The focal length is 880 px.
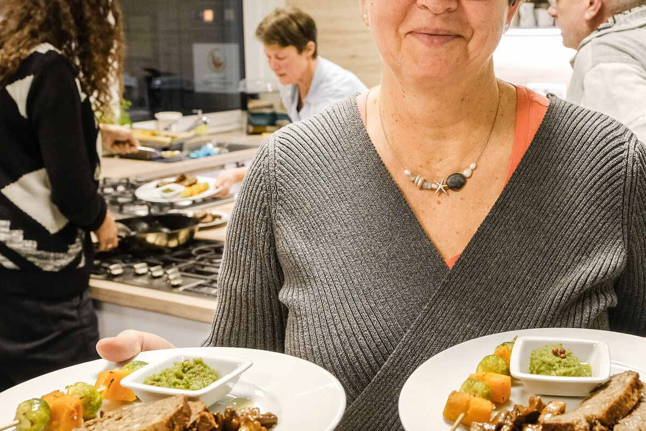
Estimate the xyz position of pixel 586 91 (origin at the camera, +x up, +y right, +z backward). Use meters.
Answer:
(0.30, 0.64, -2.10)

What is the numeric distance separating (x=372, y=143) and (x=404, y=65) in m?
0.14

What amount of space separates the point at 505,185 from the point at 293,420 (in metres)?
0.39

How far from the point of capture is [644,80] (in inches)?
81.7

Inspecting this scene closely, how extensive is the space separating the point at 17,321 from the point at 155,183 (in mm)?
830

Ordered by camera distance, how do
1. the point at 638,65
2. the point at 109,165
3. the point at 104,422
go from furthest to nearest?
the point at 109,165 > the point at 638,65 > the point at 104,422

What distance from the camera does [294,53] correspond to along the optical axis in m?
3.66

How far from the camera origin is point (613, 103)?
2.03 meters

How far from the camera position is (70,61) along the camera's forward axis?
7.24ft

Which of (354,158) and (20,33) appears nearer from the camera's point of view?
(354,158)

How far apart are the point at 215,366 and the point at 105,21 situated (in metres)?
1.51

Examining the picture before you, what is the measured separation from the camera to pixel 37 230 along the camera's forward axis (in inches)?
85.9

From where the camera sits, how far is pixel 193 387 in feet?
3.30

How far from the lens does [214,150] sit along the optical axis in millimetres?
4253

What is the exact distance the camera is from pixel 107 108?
7.79ft

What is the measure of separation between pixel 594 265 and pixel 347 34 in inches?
184

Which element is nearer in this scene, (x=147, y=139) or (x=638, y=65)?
(x=638, y=65)

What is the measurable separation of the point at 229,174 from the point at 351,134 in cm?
192

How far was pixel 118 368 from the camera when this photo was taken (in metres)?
1.07

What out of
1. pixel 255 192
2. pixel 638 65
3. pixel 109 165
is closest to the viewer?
pixel 255 192

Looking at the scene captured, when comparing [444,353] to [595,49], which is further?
[595,49]

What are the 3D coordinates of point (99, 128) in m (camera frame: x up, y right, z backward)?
(0.25, -0.63, -2.54)

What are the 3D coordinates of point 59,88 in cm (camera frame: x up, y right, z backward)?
(30, -62, -212)
